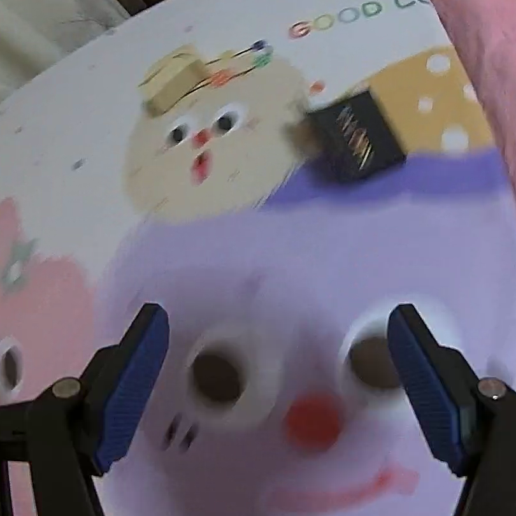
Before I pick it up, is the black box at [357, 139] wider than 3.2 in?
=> No
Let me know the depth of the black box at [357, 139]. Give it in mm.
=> Around 234 mm
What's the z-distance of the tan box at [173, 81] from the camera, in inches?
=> Around 12.2 in
